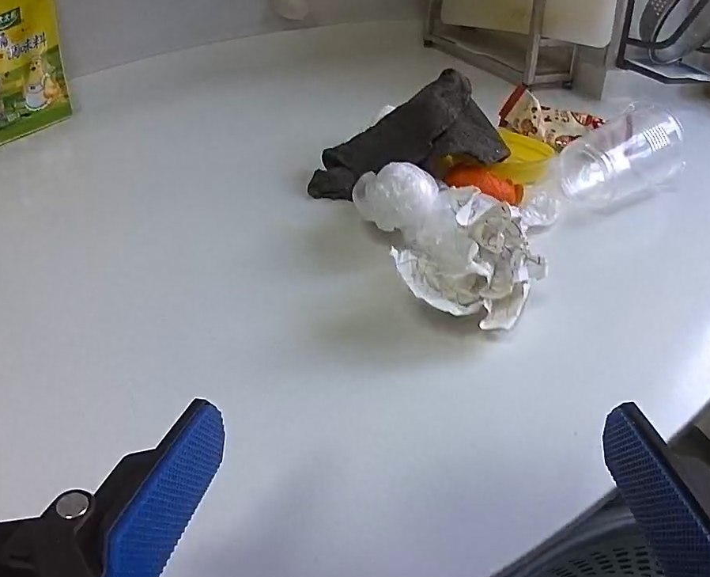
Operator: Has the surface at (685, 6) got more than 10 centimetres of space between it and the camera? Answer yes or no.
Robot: yes
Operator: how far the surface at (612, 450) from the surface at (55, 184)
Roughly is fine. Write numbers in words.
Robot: forty-three centimetres
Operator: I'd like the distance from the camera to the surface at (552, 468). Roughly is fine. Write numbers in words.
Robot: seventeen centimetres
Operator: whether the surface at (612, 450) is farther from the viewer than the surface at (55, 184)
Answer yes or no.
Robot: no
